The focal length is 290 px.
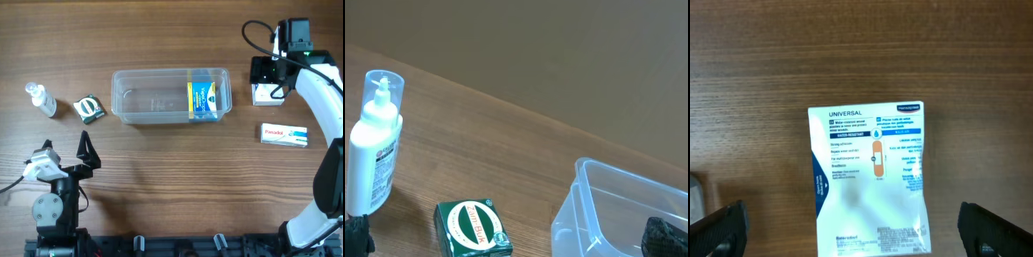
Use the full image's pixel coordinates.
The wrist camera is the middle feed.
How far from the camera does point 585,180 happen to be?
271 mm

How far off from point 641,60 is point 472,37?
0.339m

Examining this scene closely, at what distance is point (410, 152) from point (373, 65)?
0.272m

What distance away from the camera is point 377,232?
0.850ft

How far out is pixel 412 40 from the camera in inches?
23.00

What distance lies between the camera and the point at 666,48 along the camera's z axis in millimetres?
550

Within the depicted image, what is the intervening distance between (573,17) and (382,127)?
0.433m

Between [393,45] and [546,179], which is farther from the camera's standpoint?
[393,45]

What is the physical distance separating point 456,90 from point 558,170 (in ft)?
0.881

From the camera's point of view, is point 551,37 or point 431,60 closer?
point 551,37

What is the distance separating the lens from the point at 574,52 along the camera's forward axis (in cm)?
56.8

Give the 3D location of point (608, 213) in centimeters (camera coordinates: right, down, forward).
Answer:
(11.0, 10.2, 34.1)

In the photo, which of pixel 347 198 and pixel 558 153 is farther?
pixel 558 153

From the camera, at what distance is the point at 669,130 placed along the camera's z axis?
2.064 feet

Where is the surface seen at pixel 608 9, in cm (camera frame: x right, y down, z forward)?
(17.0, -21.9, 52.8)

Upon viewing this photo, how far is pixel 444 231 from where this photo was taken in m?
0.259

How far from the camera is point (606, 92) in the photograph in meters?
0.602
